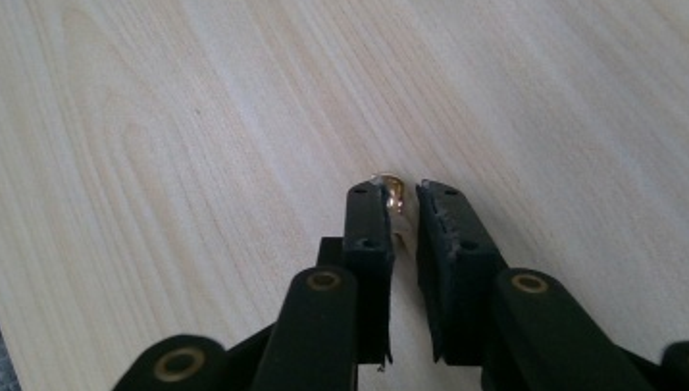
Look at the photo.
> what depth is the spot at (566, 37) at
4.3 in.
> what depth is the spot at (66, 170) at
5.6 in.
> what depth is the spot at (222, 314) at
4.9 in.
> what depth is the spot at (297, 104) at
4.9 in.
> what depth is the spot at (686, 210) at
4.0 in.
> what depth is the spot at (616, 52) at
4.2 in.
